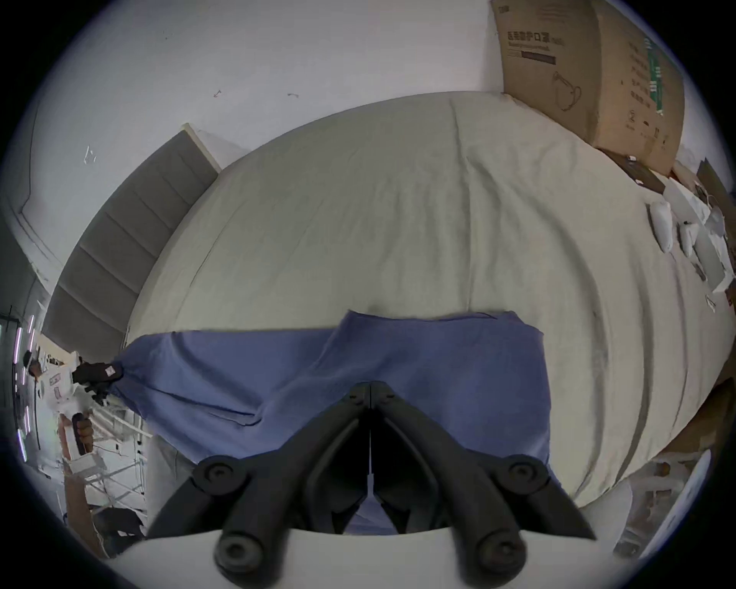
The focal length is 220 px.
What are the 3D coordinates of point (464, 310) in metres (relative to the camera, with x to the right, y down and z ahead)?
(0.083, 0.014, 0.176)

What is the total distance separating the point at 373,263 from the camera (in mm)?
231

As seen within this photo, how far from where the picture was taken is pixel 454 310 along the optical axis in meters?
0.18

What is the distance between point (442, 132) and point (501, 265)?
361 mm

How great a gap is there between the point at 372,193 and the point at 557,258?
0.836ft

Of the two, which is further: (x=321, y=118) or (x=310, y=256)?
(x=321, y=118)

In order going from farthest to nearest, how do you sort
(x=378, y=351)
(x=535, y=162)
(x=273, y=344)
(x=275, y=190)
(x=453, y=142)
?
(x=275, y=190) → (x=453, y=142) → (x=535, y=162) → (x=273, y=344) → (x=378, y=351)

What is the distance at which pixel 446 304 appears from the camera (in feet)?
0.60

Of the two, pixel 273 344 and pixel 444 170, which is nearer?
pixel 273 344

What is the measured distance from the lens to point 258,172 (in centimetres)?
55.9

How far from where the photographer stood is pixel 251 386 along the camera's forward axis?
0.639 ft

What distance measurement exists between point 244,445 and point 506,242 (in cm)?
33.6

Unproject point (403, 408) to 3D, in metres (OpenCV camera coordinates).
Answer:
(0.014, 0.045, 0.078)

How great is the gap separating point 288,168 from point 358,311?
47.1 centimetres

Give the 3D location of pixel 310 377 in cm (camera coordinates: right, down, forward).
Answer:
(-5.0, 7.2, 17.7)

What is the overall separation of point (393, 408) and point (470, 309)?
5.08 inches

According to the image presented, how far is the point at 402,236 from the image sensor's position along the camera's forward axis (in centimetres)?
23.7

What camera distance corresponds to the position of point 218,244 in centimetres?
38.8

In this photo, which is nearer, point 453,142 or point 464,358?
point 464,358

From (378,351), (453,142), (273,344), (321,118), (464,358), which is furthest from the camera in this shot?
(321,118)

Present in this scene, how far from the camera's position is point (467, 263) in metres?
0.20

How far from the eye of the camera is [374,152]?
0.38 metres

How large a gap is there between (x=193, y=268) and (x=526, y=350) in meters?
0.58
